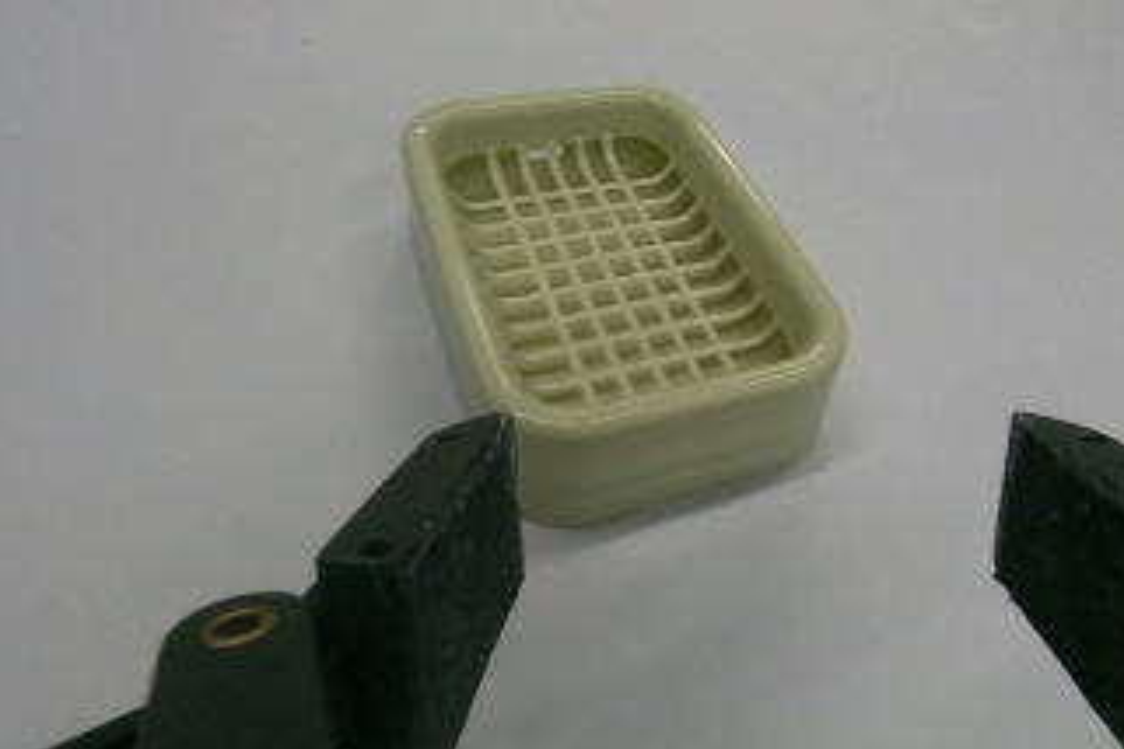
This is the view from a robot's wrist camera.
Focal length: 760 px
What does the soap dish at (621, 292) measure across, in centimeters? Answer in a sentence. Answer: My estimate is 8.7 centimetres.
